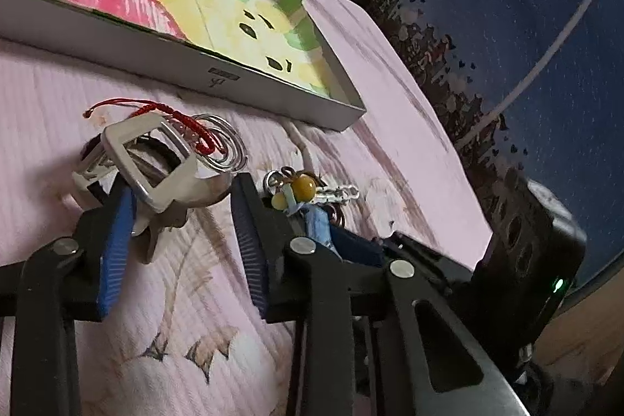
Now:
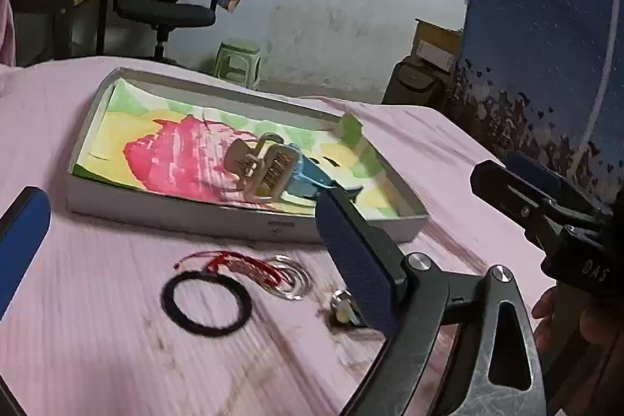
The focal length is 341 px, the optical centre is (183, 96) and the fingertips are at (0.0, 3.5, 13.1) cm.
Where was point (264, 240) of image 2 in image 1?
[196, 90]
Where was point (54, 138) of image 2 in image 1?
out of view
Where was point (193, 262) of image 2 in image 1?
[111, 110]
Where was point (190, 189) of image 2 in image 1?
[115, 11]
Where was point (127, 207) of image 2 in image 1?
[35, 24]
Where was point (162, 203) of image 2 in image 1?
[81, 21]
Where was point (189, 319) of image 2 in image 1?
[104, 188]
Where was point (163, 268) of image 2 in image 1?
[75, 113]
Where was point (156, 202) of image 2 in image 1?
[73, 19]
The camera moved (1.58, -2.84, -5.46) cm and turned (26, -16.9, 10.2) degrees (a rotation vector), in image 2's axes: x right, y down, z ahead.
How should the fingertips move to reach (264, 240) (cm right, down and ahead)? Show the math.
In image 1: (196, 90)
Lens distortion: too large to triangulate
Estimated depth ≈ 25.2 cm
Right of the camera ≈ 6.5 cm
Down from the camera ≈ 11.6 cm
Offset = (right, down, depth) - fingertips = (6.5, 11.6, 25.2) - (0.0, 3.5, 13.1) = (6.5, 8.1, 12.1) cm
Between the fingers? no
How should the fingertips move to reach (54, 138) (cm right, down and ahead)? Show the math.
In image 1: out of view, so can't triangulate
Estimated depth ≈ 32.5 cm
Right of the camera ≈ -13.0 cm
Down from the camera ≈ 4.3 cm
Offset = (right, down, depth) - fingertips = (-13.0, 4.3, 32.5) - (0.0, 3.5, 13.1) = (-13.0, 0.8, 19.4) cm
Between the fingers? no
